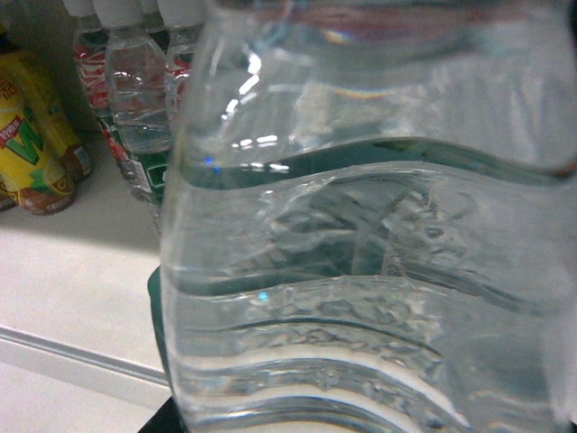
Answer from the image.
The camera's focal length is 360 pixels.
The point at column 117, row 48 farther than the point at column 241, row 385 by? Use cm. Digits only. 20.1
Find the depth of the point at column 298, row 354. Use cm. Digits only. 11.4
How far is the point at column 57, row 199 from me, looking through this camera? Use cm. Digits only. 43.1
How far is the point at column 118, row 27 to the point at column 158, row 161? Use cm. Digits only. 10.0
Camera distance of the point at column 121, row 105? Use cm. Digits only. 28.2
